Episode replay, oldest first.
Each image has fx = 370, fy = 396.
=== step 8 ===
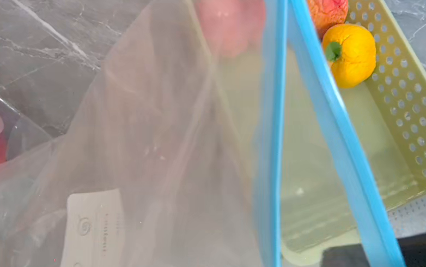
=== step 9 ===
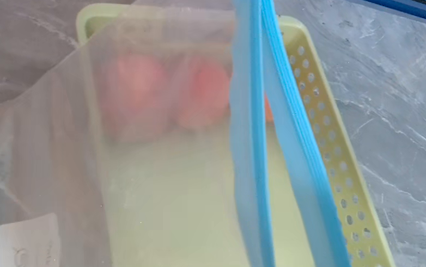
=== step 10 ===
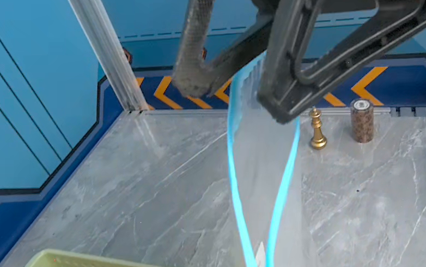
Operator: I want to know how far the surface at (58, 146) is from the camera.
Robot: Approximately 83.2 cm.
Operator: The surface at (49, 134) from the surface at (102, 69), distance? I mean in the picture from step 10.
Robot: approx 20.2 cm
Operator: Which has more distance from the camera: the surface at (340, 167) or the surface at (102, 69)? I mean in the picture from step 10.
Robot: The surface at (102, 69), it's more distant.
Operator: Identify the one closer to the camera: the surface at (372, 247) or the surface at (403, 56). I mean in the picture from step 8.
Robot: Should be the surface at (372, 247).
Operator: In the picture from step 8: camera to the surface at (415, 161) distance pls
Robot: 37.8 cm from the camera.
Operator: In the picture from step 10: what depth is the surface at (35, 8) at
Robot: About 78.2 cm.
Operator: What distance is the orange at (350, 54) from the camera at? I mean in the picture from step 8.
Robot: It's 38.1 cm away.
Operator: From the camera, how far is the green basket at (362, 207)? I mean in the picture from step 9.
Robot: Maybe 31.1 cm.
